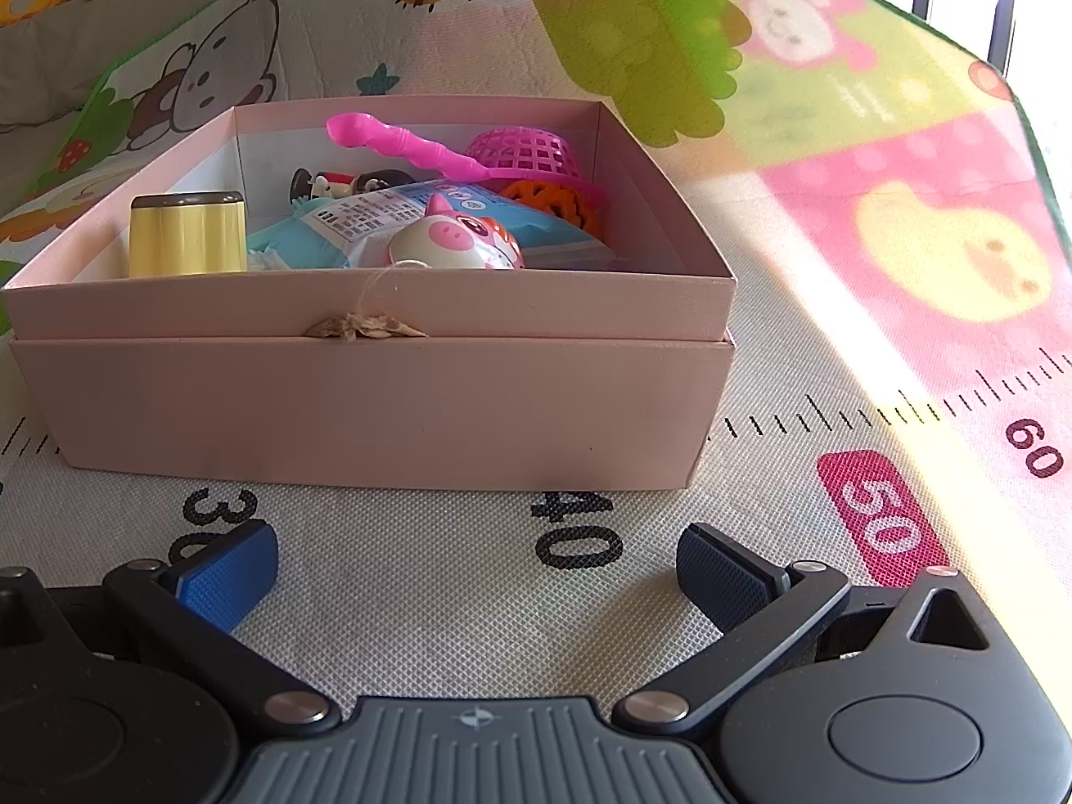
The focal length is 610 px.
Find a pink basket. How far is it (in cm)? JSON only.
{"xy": [524, 159], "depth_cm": 25.2}
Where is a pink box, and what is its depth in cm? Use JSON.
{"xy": [371, 396], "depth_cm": 14.9}
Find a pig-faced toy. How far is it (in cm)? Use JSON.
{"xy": [457, 244], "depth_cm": 16.3}
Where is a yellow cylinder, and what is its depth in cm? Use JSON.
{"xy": [189, 236], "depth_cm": 17.0}
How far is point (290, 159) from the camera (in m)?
0.30
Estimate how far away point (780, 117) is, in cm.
35.4
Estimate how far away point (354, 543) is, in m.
0.16
